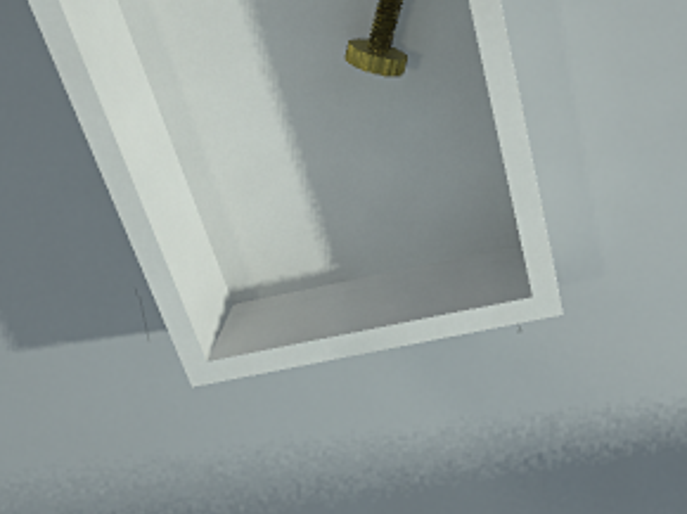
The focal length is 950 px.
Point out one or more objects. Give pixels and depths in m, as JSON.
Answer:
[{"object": "tray", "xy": [242, 17], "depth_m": 0.233}]

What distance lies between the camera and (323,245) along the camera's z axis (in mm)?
256

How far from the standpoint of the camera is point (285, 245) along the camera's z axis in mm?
257

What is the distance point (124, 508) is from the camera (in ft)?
1.00

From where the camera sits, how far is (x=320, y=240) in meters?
0.26

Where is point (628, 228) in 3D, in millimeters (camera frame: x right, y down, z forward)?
(76, -8, 246)

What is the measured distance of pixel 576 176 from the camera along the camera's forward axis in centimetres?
24.2

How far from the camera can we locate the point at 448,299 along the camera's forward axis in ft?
0.76

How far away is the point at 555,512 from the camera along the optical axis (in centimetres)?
28.9

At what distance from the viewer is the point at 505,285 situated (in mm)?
230

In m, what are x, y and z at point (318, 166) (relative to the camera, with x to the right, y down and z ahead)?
(-0.006, -0.023, 0.246)
